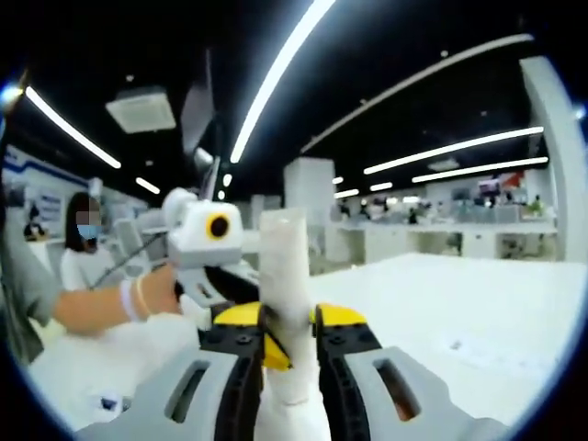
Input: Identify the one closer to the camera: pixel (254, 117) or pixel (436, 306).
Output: pixel (436, 306)
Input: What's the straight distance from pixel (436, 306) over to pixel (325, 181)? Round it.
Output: 4.6 metres
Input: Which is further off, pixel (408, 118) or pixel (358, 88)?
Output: pixel (408, 118)
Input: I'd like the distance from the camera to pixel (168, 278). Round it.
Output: 0.2 metres
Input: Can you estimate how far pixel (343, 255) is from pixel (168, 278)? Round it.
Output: 3.6 metres
